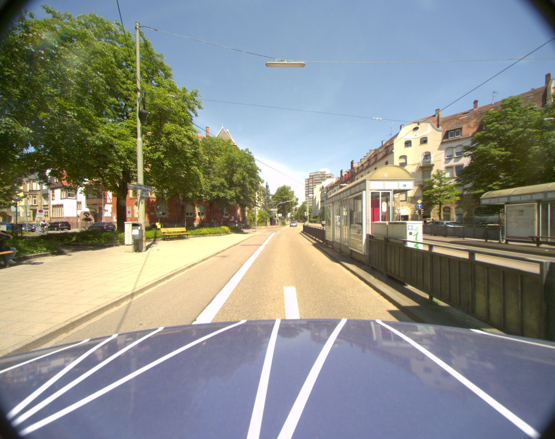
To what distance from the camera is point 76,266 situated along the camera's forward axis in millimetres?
6399

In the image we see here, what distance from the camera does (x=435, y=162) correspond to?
35.2 m

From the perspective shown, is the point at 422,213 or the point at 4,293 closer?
the point at 4,293

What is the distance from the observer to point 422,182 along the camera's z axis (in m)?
36.4

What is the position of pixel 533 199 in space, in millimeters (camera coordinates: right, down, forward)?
(10952, -942, 8375)

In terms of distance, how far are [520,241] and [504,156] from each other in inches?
574

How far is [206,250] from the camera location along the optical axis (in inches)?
408

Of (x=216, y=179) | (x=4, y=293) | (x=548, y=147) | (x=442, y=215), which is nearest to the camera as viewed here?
(x=4, y=293)

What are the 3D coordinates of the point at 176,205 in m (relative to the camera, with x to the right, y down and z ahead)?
(-17.59, -2.71, 33.48)

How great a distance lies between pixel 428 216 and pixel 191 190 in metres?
40.5

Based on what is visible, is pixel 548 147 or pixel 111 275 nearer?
pixel 111 275

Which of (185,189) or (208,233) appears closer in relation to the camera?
(208,233)

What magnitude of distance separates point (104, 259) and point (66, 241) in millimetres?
7114

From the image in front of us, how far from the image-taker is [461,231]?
1324 cm

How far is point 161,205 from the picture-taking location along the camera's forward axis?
105ft

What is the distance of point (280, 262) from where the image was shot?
774 centimetres

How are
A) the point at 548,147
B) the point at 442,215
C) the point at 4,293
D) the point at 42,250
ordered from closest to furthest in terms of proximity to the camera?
the point at 4,293 → the point at 42,250 → the point at 548,147 → the point at 442,215

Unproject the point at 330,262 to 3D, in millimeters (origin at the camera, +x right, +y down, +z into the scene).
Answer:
(1997, 1566, 7425)

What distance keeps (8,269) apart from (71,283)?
8.66ft

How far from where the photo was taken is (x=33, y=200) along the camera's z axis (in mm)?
45143

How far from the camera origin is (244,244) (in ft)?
46.9

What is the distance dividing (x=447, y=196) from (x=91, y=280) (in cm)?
4074

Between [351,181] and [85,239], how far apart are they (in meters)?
64.6
